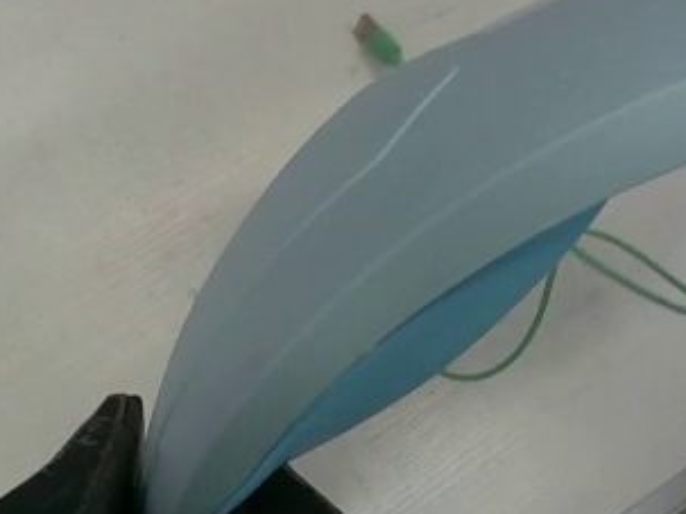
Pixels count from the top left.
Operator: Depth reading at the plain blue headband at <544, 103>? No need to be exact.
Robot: 0.08 m.
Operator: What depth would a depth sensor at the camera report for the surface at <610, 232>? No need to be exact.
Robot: 0.50 m.
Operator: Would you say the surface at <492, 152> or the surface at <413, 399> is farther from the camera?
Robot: The surface at <413, 399>.
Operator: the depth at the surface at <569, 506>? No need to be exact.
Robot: 0.47 m.
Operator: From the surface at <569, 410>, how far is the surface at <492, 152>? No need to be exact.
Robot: 0.42 m.
